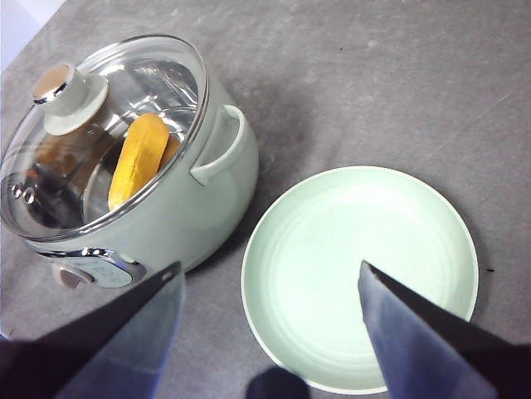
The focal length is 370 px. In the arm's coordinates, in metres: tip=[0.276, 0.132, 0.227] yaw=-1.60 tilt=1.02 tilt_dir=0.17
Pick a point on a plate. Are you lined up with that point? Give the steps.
Plate: pixel (345, 216)
Going straight down, the gripper lands at: (351, 377)
Error right in the image ≈ 0.013 m
Error up in the image ≈ 0.143 m
Image right, in the arm's axes = (cos(yaw), sin(yaw)) = (cos(-1.60), sin(-1.60)) = (-0.029, -1.000)
Image up, in the arm's axes = (-sin(yaw), cos(yaw)) = (1.000, -0.029)
Move = error right · image right + error up · image up = 0.013 · (-0.029, -1.000) + 0.143 · (1.000, -0.029) = (0.143, -0.017) m
Target = tip + move = (0.276, 0.132) + (0.143, -0.017) = (0.419, 0.115) m
Length of the move = √(0.143² + (-0.017)²) = 0.144 m
Lined up (within 0.02 m)? 0.144 ≥ 0.02, so no
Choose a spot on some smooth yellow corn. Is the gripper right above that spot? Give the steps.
Smooth yellow corn: pixel (144, 145)
Going straight down, the gripper lands at: (351, 377)
Error right in the image ≈ -0.191 m
Error up in the image ≈ 0.234 m
Image right, in the arm's axes = (cos(yaw), sin(yaw)) = (cos(-1.60), sin(-1.60)) = (-0.029, -1.000)
Image up, in the arm's axes = (-sin(yaw), cos(yaw)) = (1.000, -0.029)
Move = error right · image right + error up · image up = -0.191 · (-0.029, -1.000) + 0.234 · (1.000, -0.029) = (0.240, 0.184) m
Target = tip + move = (0.276, 0.132) + (0.240, 0.184) = (0.516, 0.316) m
Length of the move = √(0.240² + 0.184²) = 0.302 m
Lined up (within 0.02 m)? 0.302 ≥ 0.02, so no
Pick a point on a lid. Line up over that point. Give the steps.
Lid: pixel (60, 160)
Going straight down, the gripper lands at: (351, 377)
Error right in the image ≈ -0.299 m
Error up in the image ≈ 0.233 m
Image right, in the arm's axes = (cos(yaw), sin(yaw)) = (cos(-1.60), sin(-1.60)) = (-0.029, -1.000)
Image up, in the arm's axes = (-sin(yaw), cos(yaw)) = (1.000, -0.029)
Move = error right · image right + error up · image up = -0.299 · (-0.029, -1.000) + 0.233 · (1.000, -0.029) = (0.242, 0.292) m
Target = tip + move = (0.276, 0.132) + (0.242, 0.292) = (0.518, 0.424) m
Length of the move = √(0.242² + 0.292²) = 0.379 m
Already lined up (within 0.02 m)? 0.379 ≥ 0.02, so no
